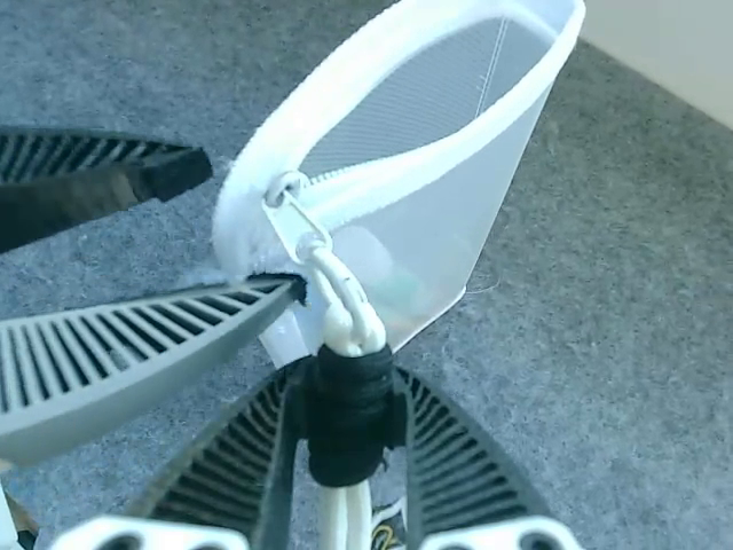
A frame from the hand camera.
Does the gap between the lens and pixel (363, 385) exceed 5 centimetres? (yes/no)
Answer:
Yes
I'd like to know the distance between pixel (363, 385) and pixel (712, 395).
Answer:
Estimated: 31.2 centimetres.
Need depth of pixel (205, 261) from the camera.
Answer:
Roughly 33.2 centimetres from the viewpoint.
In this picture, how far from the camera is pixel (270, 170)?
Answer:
The camera is 12.7 centimetres from pixel (270, 170).
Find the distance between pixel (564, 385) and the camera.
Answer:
Around 32.0 centimetres.
